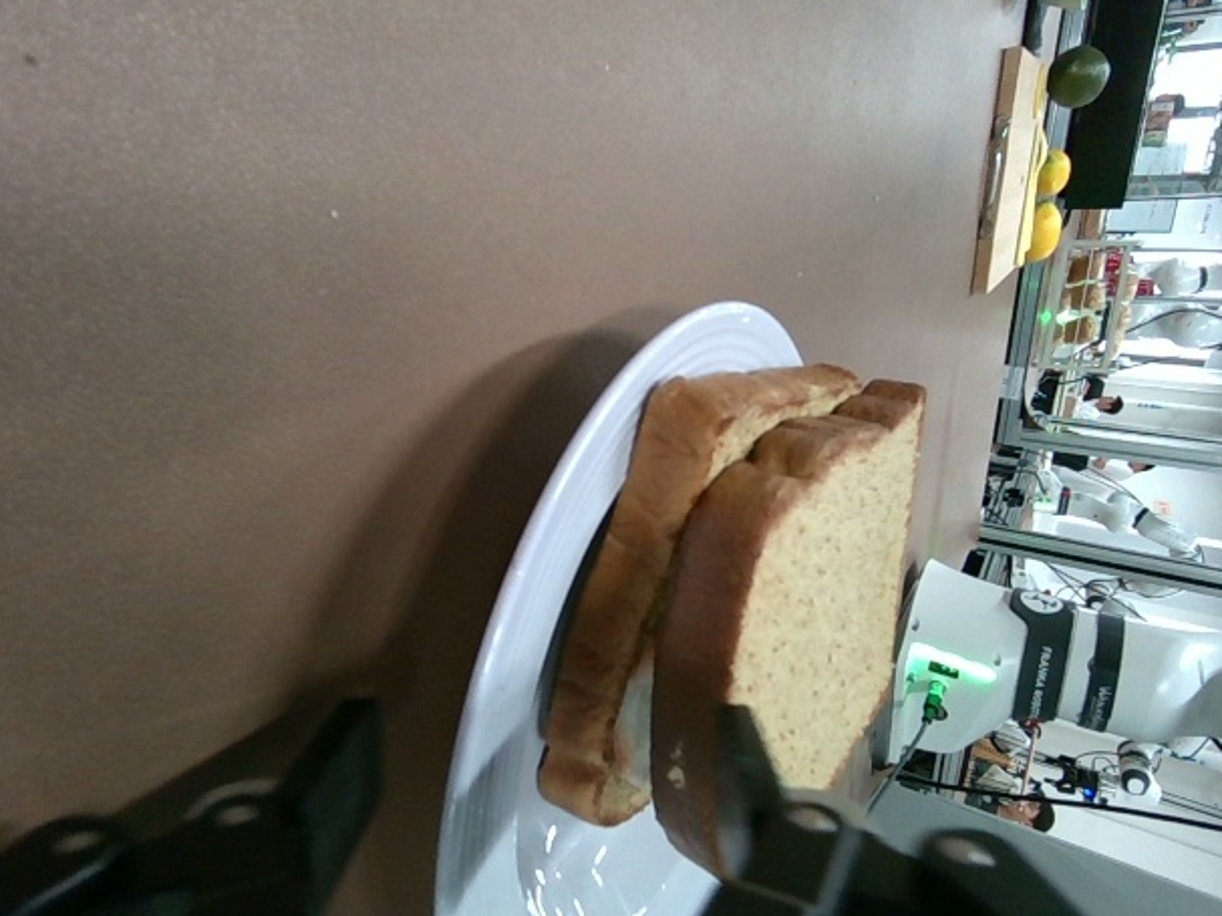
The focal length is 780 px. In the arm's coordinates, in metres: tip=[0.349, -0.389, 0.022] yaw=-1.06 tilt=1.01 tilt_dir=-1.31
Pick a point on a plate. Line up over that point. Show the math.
Plate: at (637, 880)
Where the gripper would land: (431, 714)
Error right in the image ≈ 0.061 m
Error up in the image ≈ -0.090 m
Image right, in the arm's axes = (cos(yaw), sin(yaw)) = (cos(-1.06), sin(-1.06)) = (0.489, -0.872)
Image up, in the arm's axes = (-sin(yaw), cos(yaw)) = (0.872, 0.489)
Move = error right × image right + error up × image up = 0.061 × (0.489, -0.872) + (-0.090) × (0.872, 0.489) = (-0.049, -0.097) m
Target = tip + move = (0.349, -0.389) + (-0.049, -0.097) = (0.300, -0.486) m
Length of the move = √((-0.049)² + (-0.097)²) = 0.109 m
Lined up before moving (within 0.02 m)? 0.109 ≥ 0.02, so no
